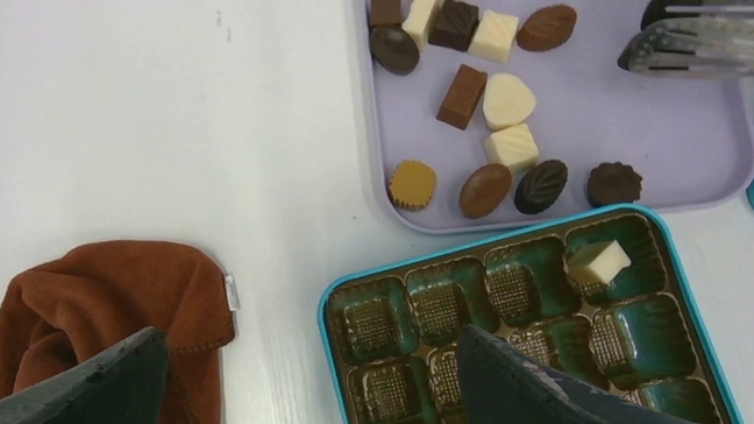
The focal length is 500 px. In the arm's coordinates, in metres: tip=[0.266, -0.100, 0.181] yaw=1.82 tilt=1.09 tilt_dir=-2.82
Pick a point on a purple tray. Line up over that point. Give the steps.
Purple tray: pixel (669, 126)
Spot straight below the gripper: (340, 354)
Offset right in the image ≈ 0.204 m
Offset up in the image ≈ 0.139 m
Image right, in the arm's axes = (cos(yaw), sin(yaw)) = (cos(1.82), sin(1.82)) = (-0.247, 0.969)
Image up, in the arm's axes = (-sin(yaw), cos(yaw)) = (-0.969, -0.247)
Move = offset right × image right + offset up × image up = 0.204 × (-0.247, 0.969) + 0.139 × (-0.969, -0.247) = (-0.185, 0.163) m
Target = tip + move = (0.266, -0.100) + (-0.185, 0.163) = (0.081, 0.063) m
Length of the move = √((-0.185)² + 0.163²) = 0.247 m
Lined up already (within 0.02 m)? 0.247 ≥ 0.02, so no
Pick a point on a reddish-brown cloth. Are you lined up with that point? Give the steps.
Reddish-brown cloth: pixel (121, 287)
Spot straight below the gripper: (340, 354)
Offset right in the image ≈ -0.146 m
Offset up in the image ≈ 0.047 m
Image right, in the arm's axes = (cos(yaw), sin(yaw)) = (cos(1.82), sin(1.82)) = (-0.247, 0.969)
Image up, in the arm's axes = (-sin(yaw), cos(yaw)) = (-0.969, -0.247)
Move = offset right × image right + offset up × image up = -0.146 × (-0.247, 0.969) + 0.047 × (-0.969, -0.247) = (-0.009, -0.153) m
Target = tip + move = (0.266, -0.100) + (-0.009, -0.153) = (0.257, -0.253) m
Length of the move = √((-0.009)² + (-0.153)²) = 0.153 m
Lined up (within 0.02 m)? 0.153 ≥ 0.02, so no
